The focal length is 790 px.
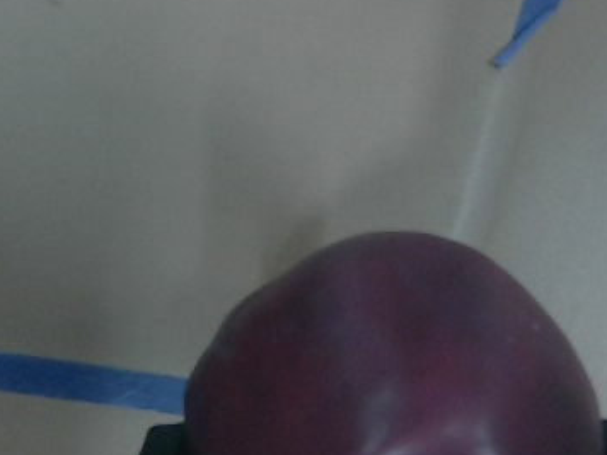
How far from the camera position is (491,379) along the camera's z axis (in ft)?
0.42

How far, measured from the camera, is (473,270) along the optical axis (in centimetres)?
15.1

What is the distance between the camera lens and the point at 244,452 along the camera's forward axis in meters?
0.13

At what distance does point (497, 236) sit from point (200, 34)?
9.3cm

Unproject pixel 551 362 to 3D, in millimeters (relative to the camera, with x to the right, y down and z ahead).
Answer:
(44, 24, 140)

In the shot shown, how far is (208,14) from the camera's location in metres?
0.18

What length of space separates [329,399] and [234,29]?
0.321 ft

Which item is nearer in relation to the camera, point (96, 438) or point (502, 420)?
point (502, 420)

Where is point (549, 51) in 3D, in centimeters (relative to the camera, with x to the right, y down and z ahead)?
(6.4, -4.5, 20.0)

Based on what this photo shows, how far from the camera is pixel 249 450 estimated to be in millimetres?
130

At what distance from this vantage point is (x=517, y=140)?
205 millimetres

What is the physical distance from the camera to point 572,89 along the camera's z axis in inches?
8.03

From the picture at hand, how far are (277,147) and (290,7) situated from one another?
0.112 ft

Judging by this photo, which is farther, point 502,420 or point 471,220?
point 471,220

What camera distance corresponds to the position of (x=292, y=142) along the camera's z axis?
19.5cm

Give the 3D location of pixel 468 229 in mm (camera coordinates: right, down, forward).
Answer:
(43, 0, 208)

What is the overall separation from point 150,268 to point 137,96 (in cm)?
4.2

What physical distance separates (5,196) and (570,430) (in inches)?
5.21

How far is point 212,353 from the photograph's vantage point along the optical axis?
151mm

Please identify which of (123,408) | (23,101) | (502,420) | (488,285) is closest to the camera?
(502,420)

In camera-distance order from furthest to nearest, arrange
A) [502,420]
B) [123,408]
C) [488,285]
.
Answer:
[123,408], [488,285], [502,420]

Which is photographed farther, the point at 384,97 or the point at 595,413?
the point at 384,97

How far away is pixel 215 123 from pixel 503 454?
0.343 feet
